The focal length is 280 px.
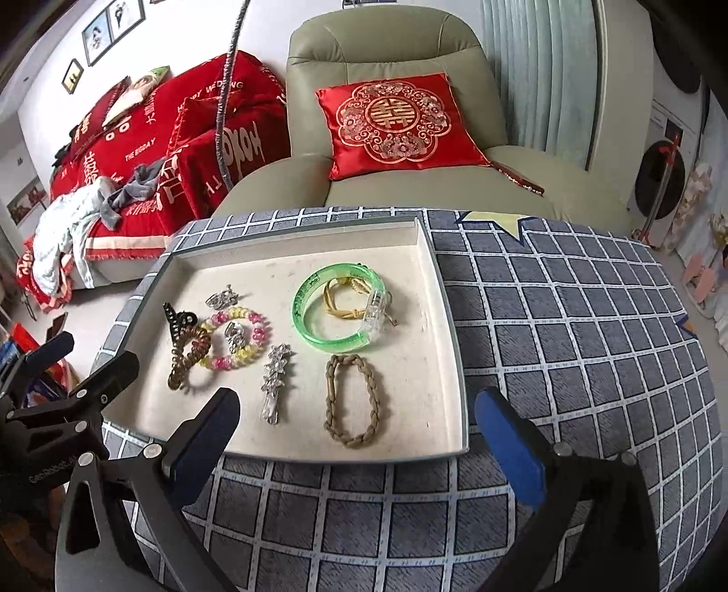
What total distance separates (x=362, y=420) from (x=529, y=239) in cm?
26.6

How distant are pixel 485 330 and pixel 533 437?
148 mm

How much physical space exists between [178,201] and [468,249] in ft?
2.668

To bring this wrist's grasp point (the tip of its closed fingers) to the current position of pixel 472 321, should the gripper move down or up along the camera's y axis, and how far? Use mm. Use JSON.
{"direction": "up", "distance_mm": 28}

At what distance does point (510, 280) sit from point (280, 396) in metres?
0.224

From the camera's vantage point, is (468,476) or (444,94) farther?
(444,94)

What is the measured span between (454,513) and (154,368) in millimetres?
278

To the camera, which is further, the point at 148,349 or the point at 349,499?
the point at 148,349

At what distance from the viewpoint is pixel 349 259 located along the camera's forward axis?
274mm

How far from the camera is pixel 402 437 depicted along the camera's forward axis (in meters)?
0.163

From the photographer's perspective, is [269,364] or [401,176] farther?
[401,176]

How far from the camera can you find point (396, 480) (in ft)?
0.483

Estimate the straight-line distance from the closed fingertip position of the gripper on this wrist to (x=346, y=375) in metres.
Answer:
0.067

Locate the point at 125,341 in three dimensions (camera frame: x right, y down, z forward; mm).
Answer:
(-228, 30, 206)

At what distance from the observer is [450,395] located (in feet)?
0.550

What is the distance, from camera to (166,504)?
0.141 ft

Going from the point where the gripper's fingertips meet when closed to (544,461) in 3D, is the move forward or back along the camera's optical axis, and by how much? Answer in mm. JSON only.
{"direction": "back", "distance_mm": 72}

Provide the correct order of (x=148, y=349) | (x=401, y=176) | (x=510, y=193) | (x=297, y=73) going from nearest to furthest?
(x=148, y=349) < (x=510, y=193) < (x=401, y=176) < (x=297, y=73)

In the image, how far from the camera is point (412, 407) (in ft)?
0.573

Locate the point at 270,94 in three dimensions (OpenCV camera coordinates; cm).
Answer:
(-40.3, -102.6, 98.4)

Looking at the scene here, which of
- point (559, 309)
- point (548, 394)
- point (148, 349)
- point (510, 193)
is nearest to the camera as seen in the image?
point (548, 394)

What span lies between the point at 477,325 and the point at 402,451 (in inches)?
4.53

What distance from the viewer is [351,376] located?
194 mm

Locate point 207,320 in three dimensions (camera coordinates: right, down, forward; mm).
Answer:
(-140, 9, 237)

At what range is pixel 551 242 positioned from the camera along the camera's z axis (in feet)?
0.864

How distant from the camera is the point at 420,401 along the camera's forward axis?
0.579ft

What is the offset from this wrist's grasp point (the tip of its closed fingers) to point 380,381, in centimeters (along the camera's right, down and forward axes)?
(1.6, 1.2, 6.0)
